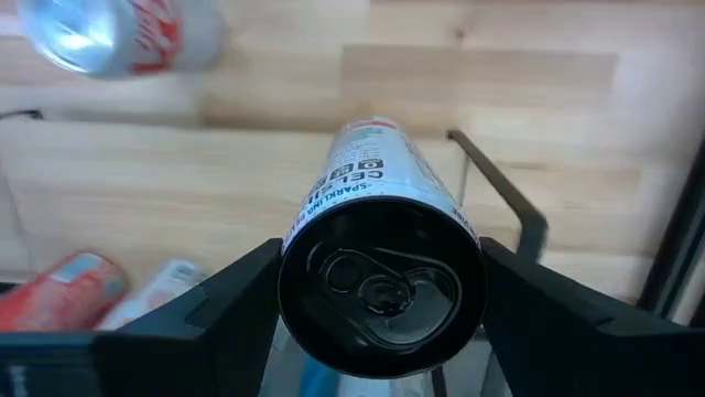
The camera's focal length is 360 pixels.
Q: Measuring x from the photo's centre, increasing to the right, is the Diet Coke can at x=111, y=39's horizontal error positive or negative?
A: negative
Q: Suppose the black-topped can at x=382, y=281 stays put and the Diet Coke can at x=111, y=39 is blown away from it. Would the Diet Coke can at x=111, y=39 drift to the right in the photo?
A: no
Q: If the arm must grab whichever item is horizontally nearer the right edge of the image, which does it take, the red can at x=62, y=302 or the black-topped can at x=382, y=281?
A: the black-topped can
